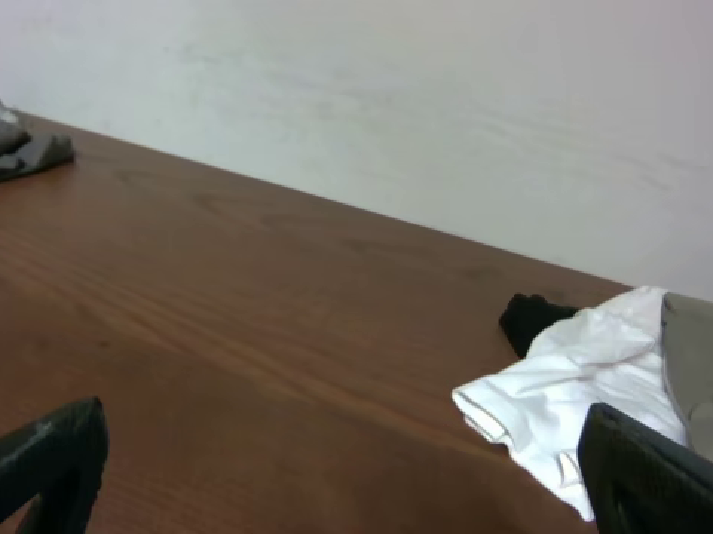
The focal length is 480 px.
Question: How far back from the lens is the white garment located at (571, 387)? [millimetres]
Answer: 352 millimetres

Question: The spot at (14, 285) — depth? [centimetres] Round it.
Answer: 37 centimetres

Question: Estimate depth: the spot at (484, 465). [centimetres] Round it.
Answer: 31 centimetres

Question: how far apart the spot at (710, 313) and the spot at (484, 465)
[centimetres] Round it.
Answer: 33 centimetres

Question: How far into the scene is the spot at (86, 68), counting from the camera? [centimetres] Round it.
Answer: 67 centimetres

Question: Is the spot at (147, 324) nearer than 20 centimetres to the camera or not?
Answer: No

